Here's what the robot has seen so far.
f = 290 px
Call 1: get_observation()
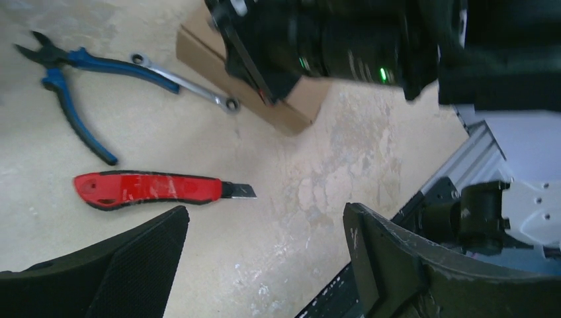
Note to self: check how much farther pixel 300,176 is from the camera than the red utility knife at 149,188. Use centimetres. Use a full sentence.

The front-to-back separation from the red utility knife at 149,188 back to pixel 300,176 is 10.3 cm.

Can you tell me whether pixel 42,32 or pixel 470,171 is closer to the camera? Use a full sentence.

Out of pixel 42,32 and pixel 470,171, closest to the camera is pixel 42,32.

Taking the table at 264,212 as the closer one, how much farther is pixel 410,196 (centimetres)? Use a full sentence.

Pixel 410,196 sits deeper in the scene than the table at 264,212, by 11.5 cm.

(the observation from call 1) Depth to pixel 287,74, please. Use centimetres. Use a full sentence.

From where the picture was taken, pixel 287,74 is about 24.2 cm away.

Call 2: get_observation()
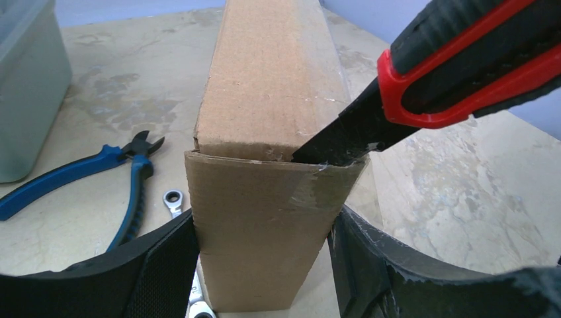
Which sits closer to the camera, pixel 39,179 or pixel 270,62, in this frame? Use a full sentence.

In this photo, of pixel 39,179 and pixel 270,62, the one closer to the camera is pixel 270,62.

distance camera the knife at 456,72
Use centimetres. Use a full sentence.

The distance between the camera and the knife at 456,72 comes out to 6.4 cm.

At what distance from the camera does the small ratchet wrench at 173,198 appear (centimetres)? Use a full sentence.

In camera coordinates, the small ratchet wrench at 173,198 has a depth of 28.3 cm.

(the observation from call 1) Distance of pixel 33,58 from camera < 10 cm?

no

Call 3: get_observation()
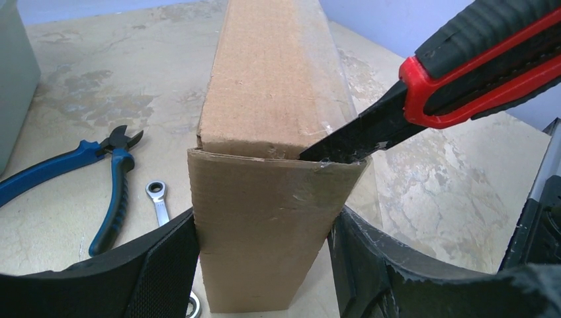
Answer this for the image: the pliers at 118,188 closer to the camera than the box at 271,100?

no

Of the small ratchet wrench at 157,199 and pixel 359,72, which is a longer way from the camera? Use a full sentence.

Checking the small ratchet wrench at 157,199 against pixel 359,72, the farther from the camera turns out to be pixel 359,72.

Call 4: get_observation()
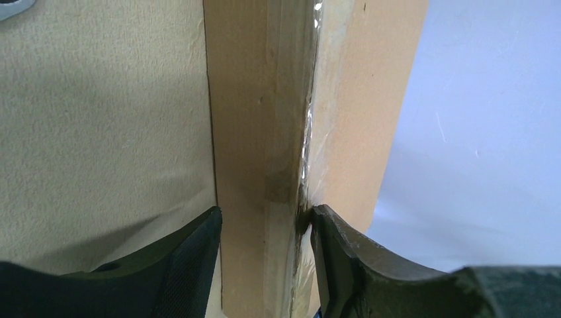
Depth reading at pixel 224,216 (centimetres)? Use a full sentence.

Relative to the camera, pixel 224,216 sits at a depth of 16.7 cm.

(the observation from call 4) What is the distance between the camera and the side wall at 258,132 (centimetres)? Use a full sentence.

The side wall at 258,132 has a depth from the camera of 12.6 cm.

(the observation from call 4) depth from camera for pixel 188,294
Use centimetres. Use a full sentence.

Measured from the camera, pixel 188,294 is 9.4 cm away.

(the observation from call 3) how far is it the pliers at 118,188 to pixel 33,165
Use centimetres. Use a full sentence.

Measured in 3D, the distance from the pliers at 118,188 to pixel 33,165 is 10.4 cm.

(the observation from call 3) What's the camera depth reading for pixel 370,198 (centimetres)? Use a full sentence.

The distance between the lens and pixel 370,198 is 32.4 cm.

